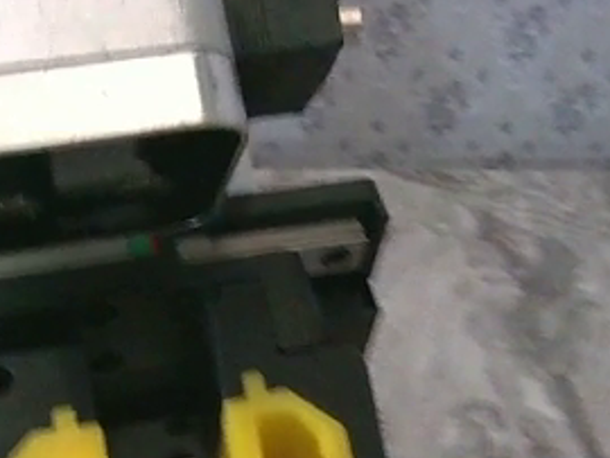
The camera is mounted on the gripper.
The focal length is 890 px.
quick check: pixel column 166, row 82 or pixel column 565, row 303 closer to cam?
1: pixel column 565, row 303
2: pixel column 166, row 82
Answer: 2
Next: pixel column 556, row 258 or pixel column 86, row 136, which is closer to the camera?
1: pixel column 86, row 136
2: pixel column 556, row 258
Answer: 1
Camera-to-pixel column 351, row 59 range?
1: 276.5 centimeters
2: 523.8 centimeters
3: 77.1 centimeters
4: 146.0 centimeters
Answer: 3
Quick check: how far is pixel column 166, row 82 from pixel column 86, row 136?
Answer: 1.1 centimeters
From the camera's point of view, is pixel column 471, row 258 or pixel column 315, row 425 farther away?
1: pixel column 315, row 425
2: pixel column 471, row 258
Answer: 2
